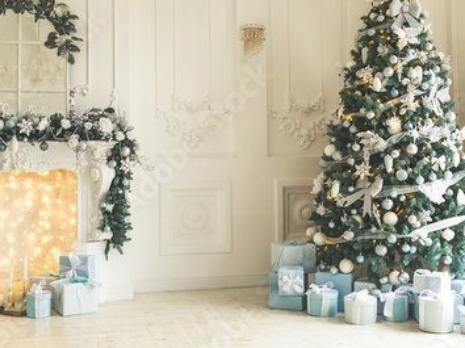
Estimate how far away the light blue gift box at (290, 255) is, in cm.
498.4
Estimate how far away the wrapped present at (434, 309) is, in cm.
416.4
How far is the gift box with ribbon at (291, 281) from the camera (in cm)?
471.5
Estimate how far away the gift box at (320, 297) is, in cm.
458.2
